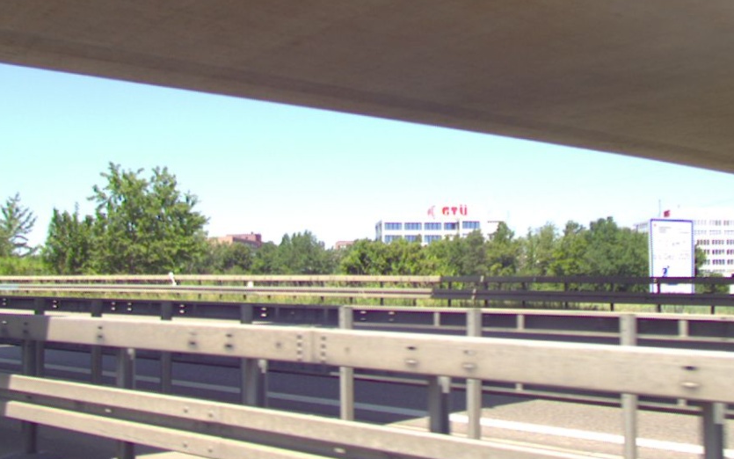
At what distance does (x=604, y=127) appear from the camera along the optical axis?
2395 cm

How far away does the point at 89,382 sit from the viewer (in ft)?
40.0

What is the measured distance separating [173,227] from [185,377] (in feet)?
99.3

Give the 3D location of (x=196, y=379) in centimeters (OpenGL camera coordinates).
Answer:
(-241, -206, -1223)

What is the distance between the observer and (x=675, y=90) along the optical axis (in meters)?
19.7

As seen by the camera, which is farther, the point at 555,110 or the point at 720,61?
the point at 555,110

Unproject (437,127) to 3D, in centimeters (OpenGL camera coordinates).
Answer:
(184, 263, -2343)

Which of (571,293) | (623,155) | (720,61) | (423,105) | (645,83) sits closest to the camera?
(720,61)

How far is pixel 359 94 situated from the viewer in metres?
19.5

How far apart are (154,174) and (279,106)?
24.6 meters

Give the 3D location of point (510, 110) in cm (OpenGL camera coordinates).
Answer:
(345, 279, -2153)

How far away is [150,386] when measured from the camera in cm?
1167

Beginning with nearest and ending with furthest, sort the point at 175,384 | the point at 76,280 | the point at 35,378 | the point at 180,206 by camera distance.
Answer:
1. the point at 175,384
2. the point at 35,378
3. the point at 76,280
4. the point at 180,206

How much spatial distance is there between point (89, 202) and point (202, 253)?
6.07 metres

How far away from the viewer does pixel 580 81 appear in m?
18.7

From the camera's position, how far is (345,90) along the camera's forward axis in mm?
19058

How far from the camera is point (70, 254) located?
4460 centimetres

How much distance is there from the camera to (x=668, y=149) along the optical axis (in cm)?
2764

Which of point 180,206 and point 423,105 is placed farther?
point 180,206

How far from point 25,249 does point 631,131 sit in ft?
130

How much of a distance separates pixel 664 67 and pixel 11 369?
13244mm

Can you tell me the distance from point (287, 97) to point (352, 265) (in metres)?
13.8
